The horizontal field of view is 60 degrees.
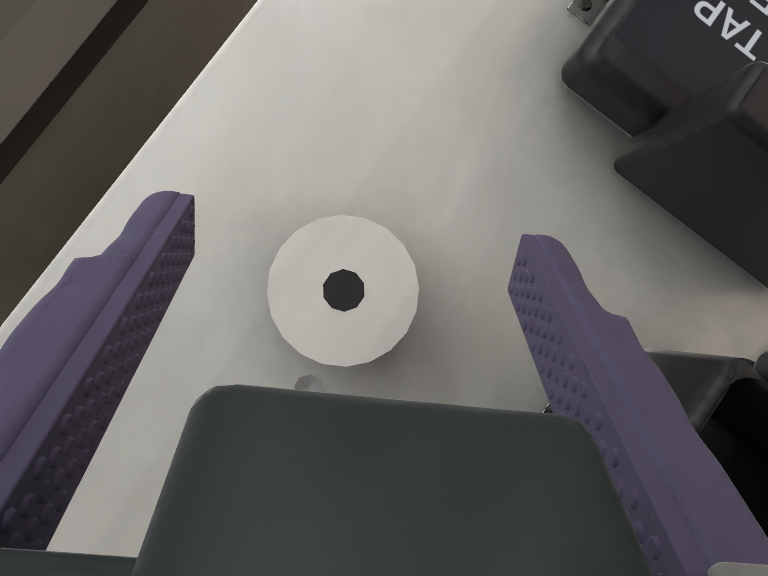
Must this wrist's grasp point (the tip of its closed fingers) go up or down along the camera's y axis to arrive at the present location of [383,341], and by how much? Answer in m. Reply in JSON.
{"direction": "down", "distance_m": 0.034}

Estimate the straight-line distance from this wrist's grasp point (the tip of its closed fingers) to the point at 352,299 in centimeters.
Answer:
11.2

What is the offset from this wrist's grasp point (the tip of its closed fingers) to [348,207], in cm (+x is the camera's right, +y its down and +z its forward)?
(-1.3, -3.2, 19.1)

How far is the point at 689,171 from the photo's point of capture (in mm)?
319

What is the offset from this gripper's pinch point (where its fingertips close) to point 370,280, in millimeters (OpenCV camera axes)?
(1, 8, 112)

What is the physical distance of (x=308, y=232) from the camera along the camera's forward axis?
0.914 feet

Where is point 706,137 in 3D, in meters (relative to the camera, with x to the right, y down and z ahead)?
(0.140, -0.065, 0.287)

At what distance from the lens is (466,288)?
36.3 centimetres

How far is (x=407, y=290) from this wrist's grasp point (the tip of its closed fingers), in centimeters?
11.5

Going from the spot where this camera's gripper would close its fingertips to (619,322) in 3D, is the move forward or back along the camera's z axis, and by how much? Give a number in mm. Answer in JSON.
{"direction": "back", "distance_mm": 36}

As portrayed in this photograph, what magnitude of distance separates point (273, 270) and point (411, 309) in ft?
0.198

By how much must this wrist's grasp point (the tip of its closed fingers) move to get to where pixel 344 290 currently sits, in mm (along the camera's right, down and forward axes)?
(-10, 12, 110)

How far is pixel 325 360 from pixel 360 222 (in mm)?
60

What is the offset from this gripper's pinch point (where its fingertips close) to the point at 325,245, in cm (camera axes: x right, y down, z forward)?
(-1.8, -0.7, 11.1)

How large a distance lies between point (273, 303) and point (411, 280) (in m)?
0.059

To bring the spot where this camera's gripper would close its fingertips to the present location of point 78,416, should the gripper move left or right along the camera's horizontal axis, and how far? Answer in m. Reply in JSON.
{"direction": "left", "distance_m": 0.037}

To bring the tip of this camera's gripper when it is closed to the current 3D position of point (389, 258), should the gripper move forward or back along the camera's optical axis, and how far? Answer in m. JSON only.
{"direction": "forward", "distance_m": 0.113}

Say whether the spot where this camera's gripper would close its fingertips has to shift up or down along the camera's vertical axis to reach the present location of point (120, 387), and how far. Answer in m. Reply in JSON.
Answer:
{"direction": "down", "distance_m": 0.028}

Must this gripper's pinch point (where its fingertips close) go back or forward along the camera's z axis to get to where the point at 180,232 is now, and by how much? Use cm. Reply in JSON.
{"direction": "back", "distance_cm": 1.9}

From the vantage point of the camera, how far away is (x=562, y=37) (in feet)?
1.225
